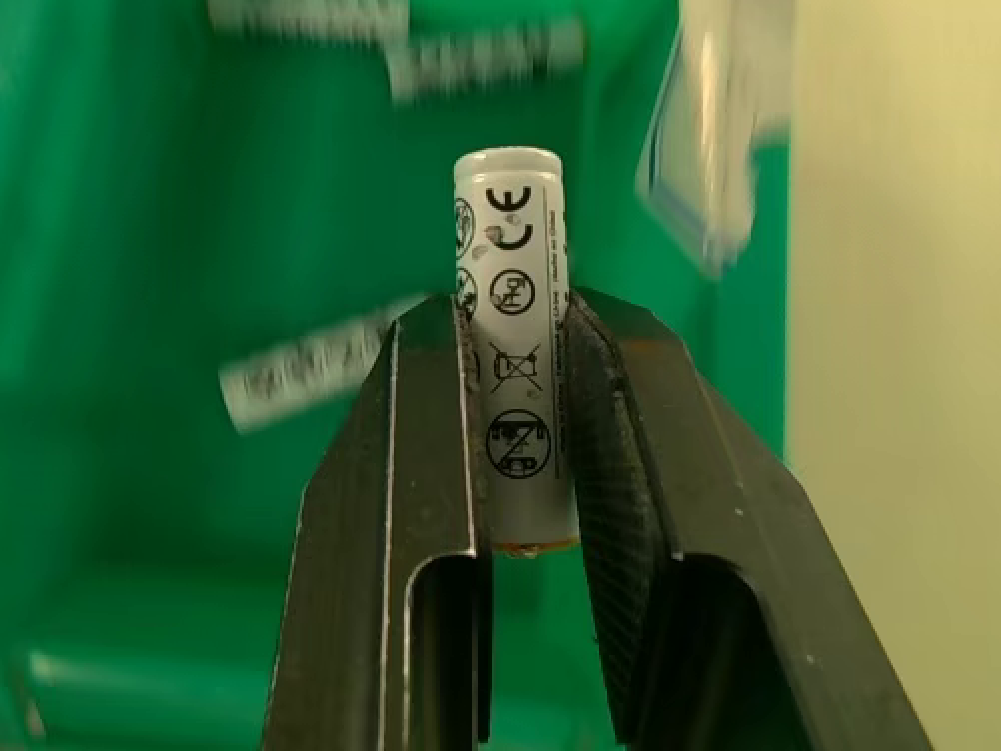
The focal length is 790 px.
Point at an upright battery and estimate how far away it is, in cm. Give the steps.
Position in the image: (510, 332)
Opposite edges: (506, 148), (523, 548)
Size in the image = sqrt((523 - 506)^2 + (548 - 148)^2) = 400 px
Actual size ≈ 4.6 cm
Distance = focal length * actual size / size in the image = 790 * 4.6 / 400 = 9.1 cm
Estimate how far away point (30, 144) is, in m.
0.118
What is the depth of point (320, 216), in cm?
18.0
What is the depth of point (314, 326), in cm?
17.2
